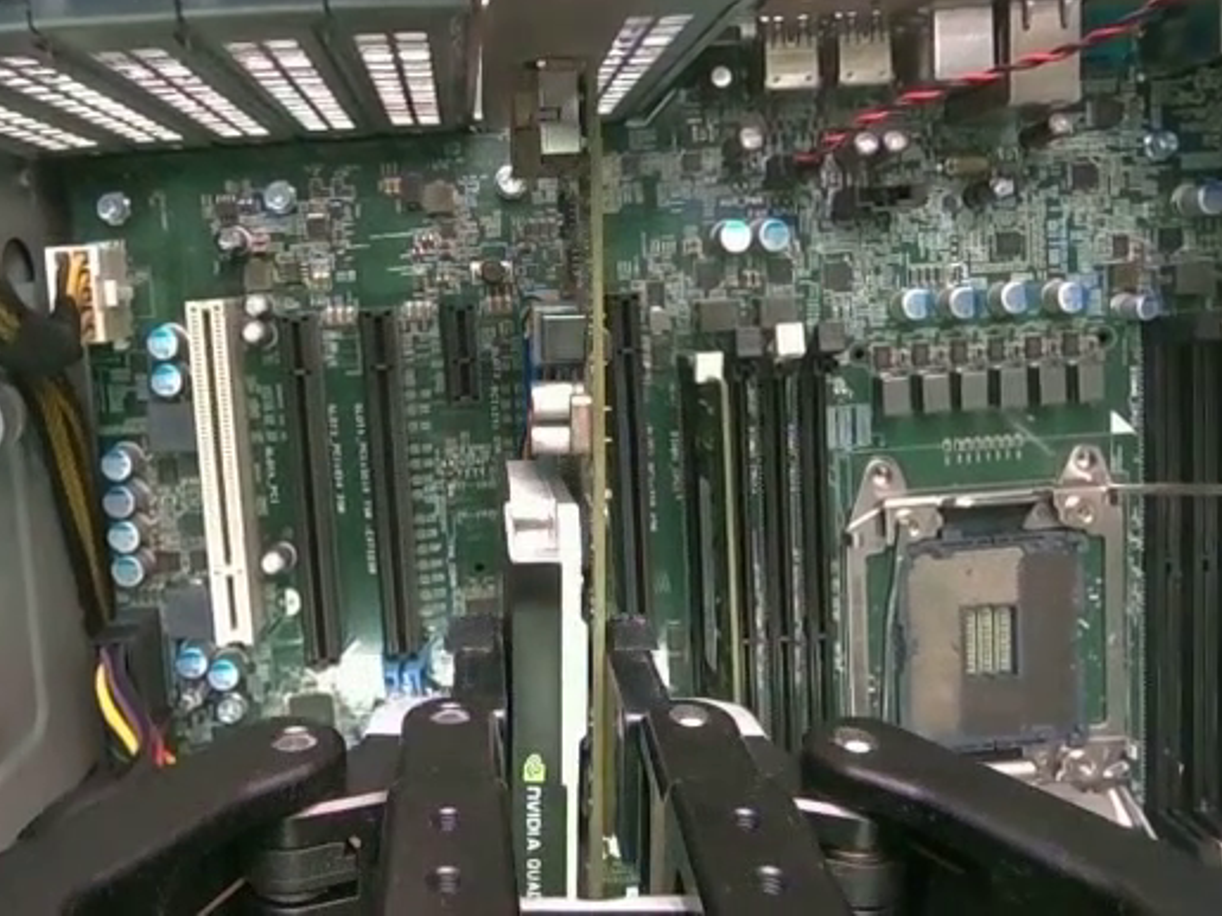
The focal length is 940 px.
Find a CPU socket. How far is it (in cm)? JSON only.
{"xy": [985, 634], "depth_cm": 24.9}
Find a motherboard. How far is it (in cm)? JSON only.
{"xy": [876, 252], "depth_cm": 24.1}
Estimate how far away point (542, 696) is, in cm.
13.1
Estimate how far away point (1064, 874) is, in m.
0.078
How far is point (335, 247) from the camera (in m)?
0.237
